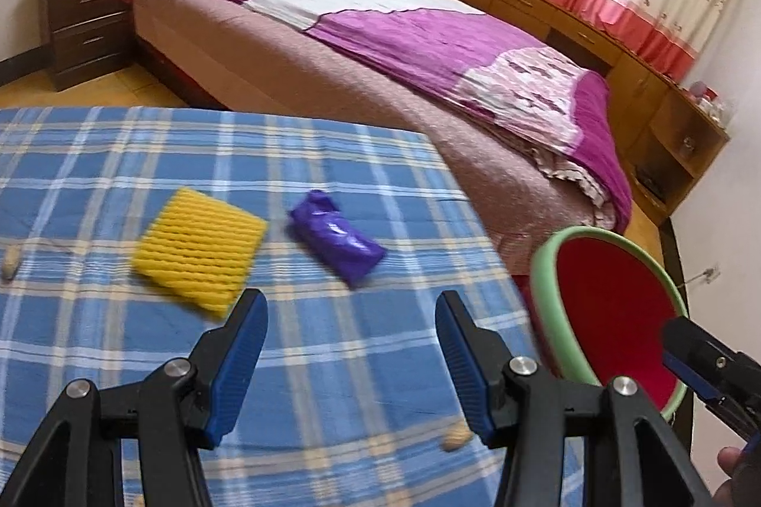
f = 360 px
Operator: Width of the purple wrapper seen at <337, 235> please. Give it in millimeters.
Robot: 36 millimeters wide.
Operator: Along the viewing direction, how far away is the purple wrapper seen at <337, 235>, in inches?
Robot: The purple wrapper seen at <337, 235> sits about 10.3 inches away.
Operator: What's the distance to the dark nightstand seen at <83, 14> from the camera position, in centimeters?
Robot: It's roughly 103.1 centimeters from the lens.
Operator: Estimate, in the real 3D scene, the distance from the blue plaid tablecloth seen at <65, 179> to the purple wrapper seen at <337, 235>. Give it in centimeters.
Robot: Somewhere around 24.1 centimeters.
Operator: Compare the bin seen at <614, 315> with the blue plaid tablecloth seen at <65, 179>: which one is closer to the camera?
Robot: The blue plaid tablecloth sits closer.
